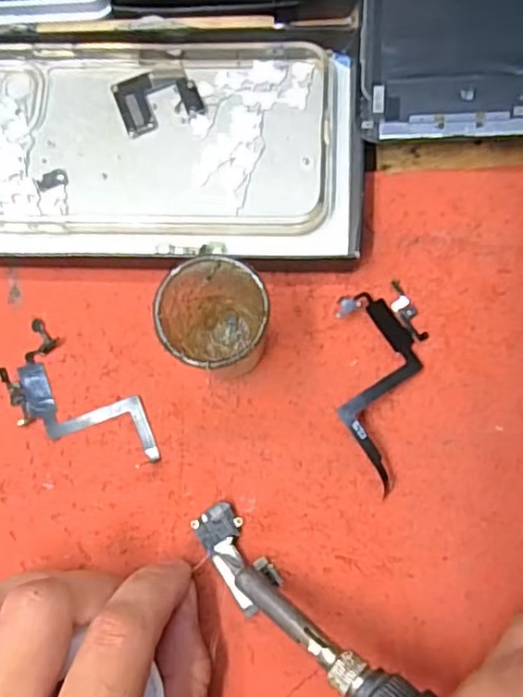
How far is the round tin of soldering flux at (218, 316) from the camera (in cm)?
23.1
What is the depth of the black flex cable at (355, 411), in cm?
23.9
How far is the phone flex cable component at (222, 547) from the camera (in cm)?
23.9
